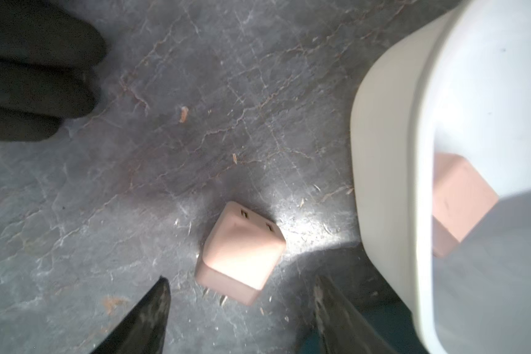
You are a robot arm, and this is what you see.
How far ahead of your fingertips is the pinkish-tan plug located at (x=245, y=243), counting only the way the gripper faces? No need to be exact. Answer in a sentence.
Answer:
Depth-wise, along the approach, the pinkish-tan plug located at (x=245, y=243) lies in front of the fingers by 2 centimetres.
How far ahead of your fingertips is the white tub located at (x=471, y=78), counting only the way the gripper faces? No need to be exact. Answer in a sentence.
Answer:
Depth-wise, along the approach, the white tub located at (x=471, y=78) lies in front of the fingers by 7 centimetres.
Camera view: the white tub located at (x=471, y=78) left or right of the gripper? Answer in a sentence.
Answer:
With respect to the fingers, the white tub located at (x=471, y=78) is located on the right.
